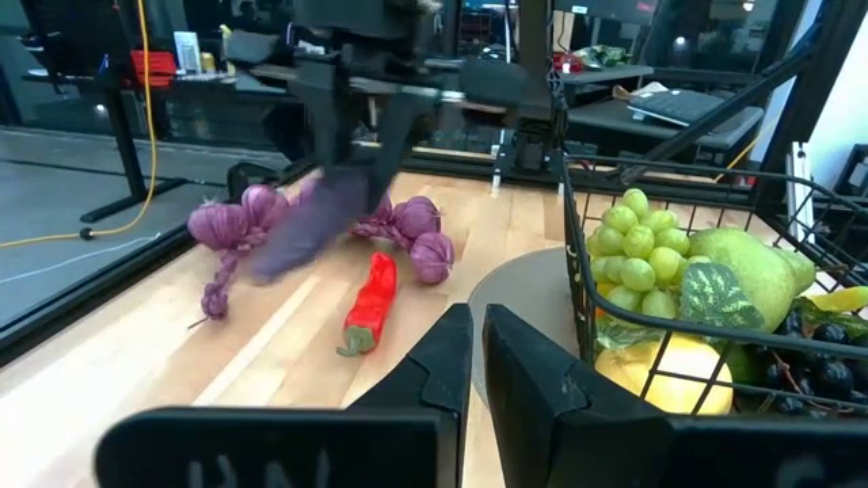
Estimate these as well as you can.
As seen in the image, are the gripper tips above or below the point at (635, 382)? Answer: above
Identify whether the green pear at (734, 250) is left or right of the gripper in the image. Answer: right
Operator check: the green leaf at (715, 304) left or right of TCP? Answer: right
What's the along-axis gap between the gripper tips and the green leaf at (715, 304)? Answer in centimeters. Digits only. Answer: 13.2
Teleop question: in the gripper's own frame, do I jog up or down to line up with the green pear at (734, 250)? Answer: down
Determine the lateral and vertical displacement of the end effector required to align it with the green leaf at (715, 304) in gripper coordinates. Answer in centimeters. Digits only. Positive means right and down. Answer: 15.2, 6.4
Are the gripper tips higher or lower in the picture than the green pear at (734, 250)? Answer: lower
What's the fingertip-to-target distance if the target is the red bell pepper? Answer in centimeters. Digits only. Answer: 26.7
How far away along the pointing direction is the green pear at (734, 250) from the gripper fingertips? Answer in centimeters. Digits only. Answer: 17.7
